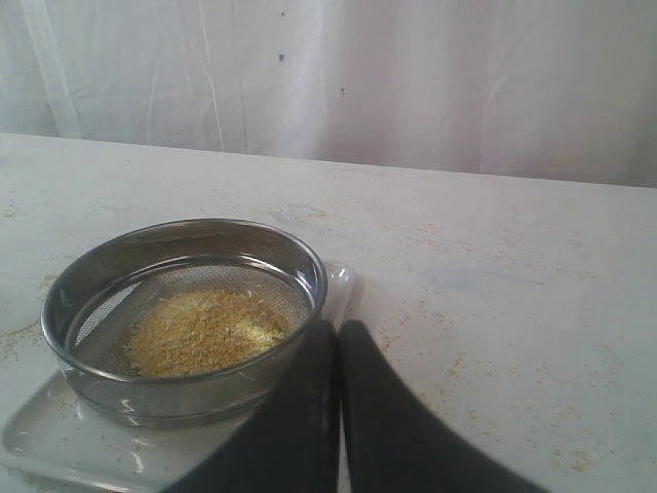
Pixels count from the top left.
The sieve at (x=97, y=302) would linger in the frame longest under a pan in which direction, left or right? Left.
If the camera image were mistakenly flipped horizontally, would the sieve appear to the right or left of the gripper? Right.
